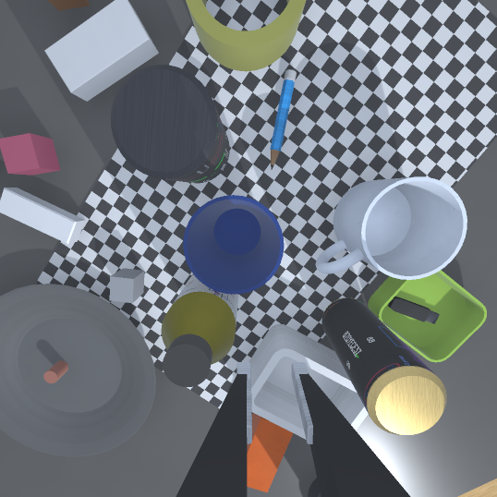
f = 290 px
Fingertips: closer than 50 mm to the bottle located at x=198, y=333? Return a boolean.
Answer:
false
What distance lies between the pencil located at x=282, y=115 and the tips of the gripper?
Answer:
~234 mm
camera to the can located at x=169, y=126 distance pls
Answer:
~175 mm
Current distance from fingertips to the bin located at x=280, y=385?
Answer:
~238 mm
